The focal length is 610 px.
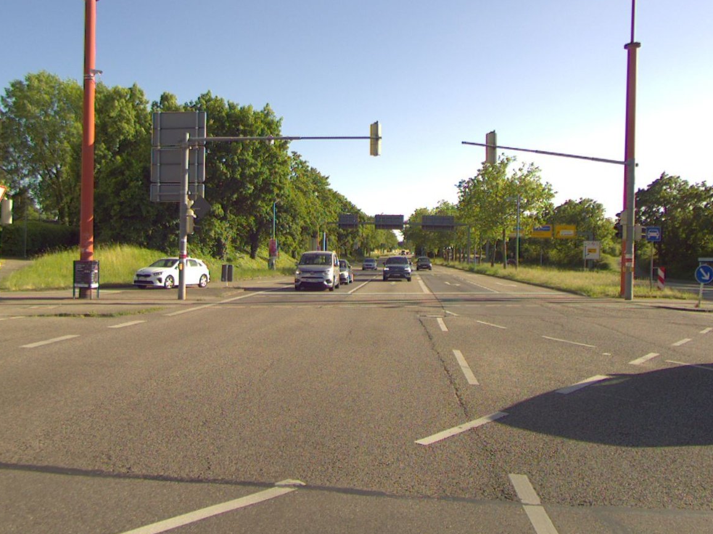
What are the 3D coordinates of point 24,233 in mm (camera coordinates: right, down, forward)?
(-22227, -2132, 38070)

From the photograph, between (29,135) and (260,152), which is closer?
(260,152)

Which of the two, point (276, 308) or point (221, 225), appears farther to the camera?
point (221, 225)

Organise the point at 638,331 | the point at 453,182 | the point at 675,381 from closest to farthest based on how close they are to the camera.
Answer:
the point at 675,381
the point at 638,331
the point at 453,182

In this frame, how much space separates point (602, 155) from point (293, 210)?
3426 cm

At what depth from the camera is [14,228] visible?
36.4 metres

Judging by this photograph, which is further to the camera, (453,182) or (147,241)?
(453,182)

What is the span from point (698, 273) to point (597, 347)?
14302 millimetres

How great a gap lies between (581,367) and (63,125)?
67.7m

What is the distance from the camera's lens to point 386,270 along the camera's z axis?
41511mm

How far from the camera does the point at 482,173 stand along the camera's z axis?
6244 centimetres

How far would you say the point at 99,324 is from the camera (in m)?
11.3

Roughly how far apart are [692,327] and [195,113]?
52.4ft

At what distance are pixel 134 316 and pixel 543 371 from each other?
8.64 m

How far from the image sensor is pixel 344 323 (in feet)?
42.2

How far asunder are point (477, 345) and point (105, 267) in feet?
83.3

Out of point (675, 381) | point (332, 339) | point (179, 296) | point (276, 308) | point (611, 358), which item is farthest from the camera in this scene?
point (179, 296)

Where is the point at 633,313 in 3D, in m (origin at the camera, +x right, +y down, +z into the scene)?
(6.91, 1.13, 16.54)

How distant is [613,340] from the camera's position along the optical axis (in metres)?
11.1

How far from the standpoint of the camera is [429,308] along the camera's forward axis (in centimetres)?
1666

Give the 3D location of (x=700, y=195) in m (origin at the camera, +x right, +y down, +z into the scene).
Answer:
(42.83, -8.77, 83.23)

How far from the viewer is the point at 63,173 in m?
67.6

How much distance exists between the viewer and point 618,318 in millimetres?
15167
